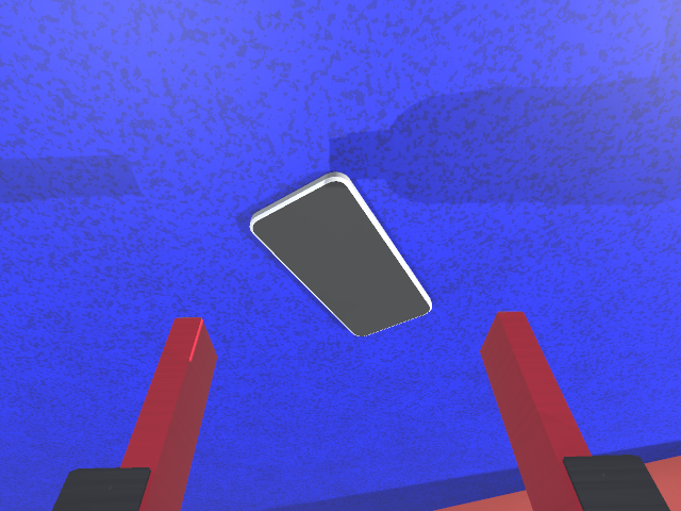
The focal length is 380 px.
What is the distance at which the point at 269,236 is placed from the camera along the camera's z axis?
0.242 m

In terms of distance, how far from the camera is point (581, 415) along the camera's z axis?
18.10 inches

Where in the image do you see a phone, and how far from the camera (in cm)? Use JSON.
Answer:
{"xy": [342, 254], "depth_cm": 25.4}

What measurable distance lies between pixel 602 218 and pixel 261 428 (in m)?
0.411

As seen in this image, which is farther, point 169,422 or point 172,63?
point 172,63

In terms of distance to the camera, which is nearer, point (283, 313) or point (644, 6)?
point (644, 6)

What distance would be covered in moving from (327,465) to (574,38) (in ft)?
1.860

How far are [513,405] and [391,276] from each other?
0.160m

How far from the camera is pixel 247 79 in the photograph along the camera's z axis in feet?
0.604

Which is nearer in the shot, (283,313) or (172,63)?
(172,63)

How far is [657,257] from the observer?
27.7 cm

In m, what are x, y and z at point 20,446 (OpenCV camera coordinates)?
(-0.398, 0.238, 0.472)

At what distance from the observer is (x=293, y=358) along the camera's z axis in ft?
1.161

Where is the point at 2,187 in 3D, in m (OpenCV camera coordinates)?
(-0.197, -0.039, 0.221)

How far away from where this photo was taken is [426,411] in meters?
0.439

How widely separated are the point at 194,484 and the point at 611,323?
610 mm

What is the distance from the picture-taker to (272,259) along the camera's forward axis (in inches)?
10.49

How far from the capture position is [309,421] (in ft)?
1.467
